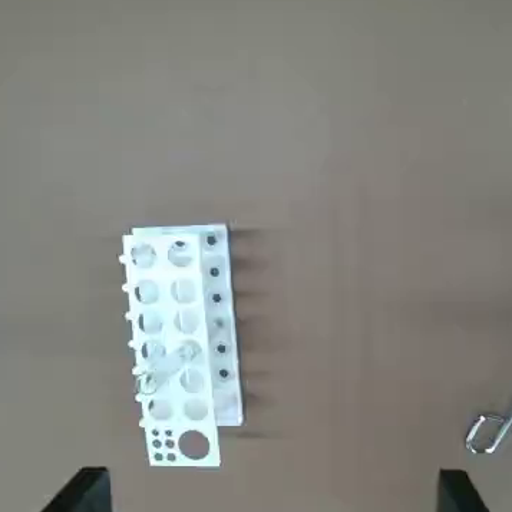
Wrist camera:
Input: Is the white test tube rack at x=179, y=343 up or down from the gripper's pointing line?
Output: down
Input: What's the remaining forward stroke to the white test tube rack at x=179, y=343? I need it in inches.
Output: around 13.5 in
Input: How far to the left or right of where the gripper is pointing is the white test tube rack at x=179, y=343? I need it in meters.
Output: left by 0.113 m
